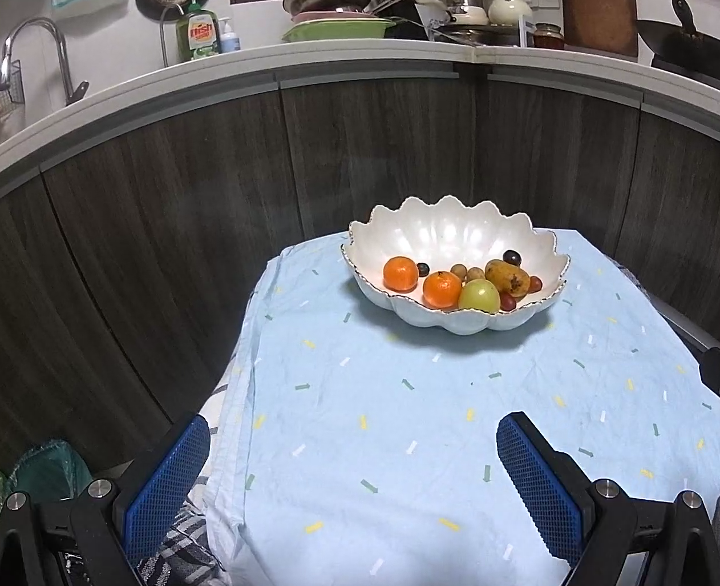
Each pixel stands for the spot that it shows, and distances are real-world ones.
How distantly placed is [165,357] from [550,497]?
2.202ft

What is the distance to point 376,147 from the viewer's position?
2.044ft

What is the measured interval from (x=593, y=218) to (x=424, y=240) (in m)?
0.348

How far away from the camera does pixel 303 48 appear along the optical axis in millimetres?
446

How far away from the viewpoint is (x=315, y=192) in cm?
60.6

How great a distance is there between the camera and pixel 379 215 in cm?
50.0

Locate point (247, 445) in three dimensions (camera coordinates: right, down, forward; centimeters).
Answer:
(-9.8, 13.3, 27.5)

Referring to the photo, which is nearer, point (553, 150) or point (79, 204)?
point (79, 204)

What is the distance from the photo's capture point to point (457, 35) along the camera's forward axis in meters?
0.970

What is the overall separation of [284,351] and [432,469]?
0.655ft

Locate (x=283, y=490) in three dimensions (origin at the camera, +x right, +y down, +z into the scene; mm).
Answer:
(-60, 155, 240)

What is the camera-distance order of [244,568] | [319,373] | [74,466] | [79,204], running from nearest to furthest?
[244,568]
[319,373]
[79,204]
[74,466]

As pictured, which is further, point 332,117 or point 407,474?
point 332,117

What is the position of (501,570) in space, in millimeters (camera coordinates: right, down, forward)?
(100, 189, 171)

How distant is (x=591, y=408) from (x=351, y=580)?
0.264 metres

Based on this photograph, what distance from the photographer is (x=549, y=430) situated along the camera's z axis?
26.4 centimetres

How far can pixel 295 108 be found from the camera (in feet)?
1.679

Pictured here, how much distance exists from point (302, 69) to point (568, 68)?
45.5 centimetres

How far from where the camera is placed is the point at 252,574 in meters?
0.173

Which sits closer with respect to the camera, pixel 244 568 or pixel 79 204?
pixel 244 568

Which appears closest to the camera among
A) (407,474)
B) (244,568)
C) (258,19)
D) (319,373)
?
(244,568)

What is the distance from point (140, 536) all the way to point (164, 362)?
0.633 metres

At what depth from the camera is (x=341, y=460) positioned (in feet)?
0.866
